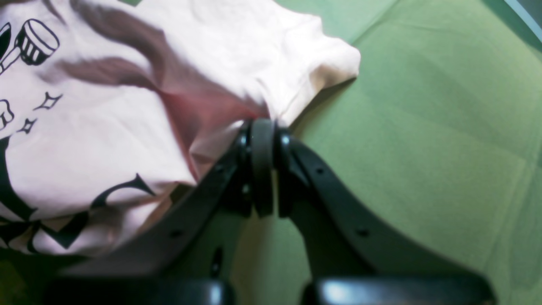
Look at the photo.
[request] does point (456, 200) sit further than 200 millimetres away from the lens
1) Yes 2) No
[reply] 1
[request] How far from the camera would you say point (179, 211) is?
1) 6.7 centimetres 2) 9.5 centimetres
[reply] 1
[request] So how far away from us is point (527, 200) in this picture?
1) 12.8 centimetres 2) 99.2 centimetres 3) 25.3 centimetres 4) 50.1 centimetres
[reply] 3
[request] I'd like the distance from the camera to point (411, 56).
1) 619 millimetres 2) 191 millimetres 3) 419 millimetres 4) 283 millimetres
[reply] 4
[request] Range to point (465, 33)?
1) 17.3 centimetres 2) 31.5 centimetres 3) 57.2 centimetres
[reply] 2
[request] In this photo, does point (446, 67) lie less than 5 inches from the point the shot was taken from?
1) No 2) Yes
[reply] 1
